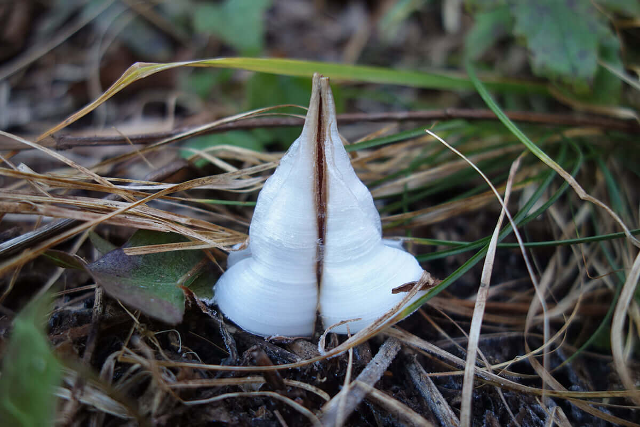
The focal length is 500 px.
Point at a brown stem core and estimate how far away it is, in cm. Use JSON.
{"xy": [319, 191], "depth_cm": 12.7}
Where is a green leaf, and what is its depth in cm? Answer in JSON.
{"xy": [150, 276], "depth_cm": 13.4}
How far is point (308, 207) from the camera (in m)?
0.125
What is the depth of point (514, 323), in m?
0.153
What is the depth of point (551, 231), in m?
0.178
